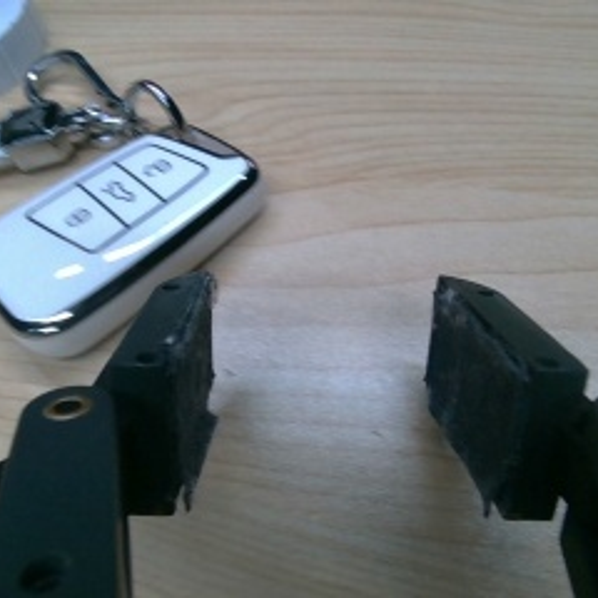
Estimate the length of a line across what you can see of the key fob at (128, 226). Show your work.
Actual size ≈ 6.4 cm
Edge pixels: (0, 312), (239, 153)
Apparent size = √((239 − 0)² + (312 − 153)²) = 287 px
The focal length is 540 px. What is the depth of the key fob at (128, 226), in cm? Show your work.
Distance = focal length × actual size / apparent size = 540 × 6.4 / 287 = 12.0 cm
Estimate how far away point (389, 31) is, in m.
0.18
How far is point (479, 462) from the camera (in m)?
0.08
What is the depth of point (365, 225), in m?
0.14
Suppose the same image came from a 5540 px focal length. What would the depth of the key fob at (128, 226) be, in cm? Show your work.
Distance = focal length × actual size / apparent size = 5540 × 6.4 / 287 = 123.5 cm
